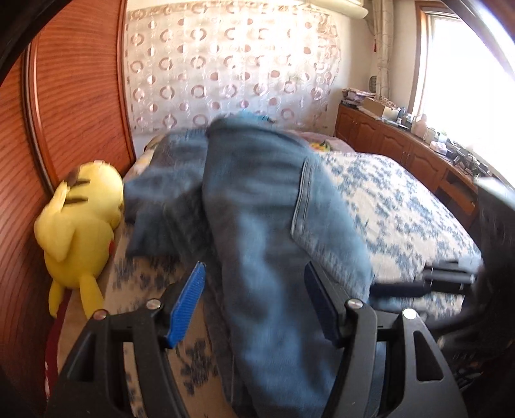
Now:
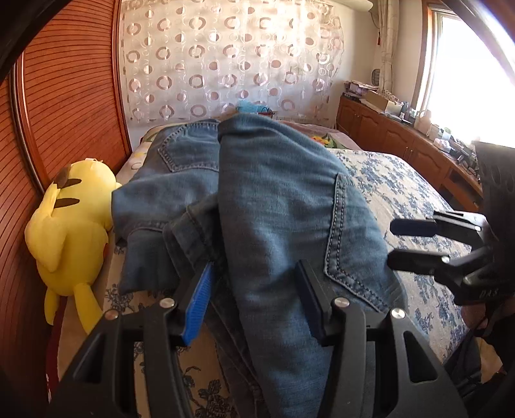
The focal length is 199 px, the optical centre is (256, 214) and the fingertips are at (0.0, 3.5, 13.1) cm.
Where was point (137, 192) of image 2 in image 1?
[145, 181]
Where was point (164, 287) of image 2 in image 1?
[165, 253]
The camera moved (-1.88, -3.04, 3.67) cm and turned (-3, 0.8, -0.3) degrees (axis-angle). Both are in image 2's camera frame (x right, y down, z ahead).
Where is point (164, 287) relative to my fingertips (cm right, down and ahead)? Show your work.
Match in image 1: (165, 253)
Lens distortion: too large to triangulate
Depth by eye ~ 13.4 cm
Right of the camera ~ -7.0 cm
Down from the camera ~ 5.6 cm
From the fingertips = (right, down, depth) - fingertips = (-7.0, 5.6, 13.4) - (0.0, 3.5, 13.1) = (-7.0, 2.1, 0.3) cm
If I closed now, would that point be between the fingertips? no
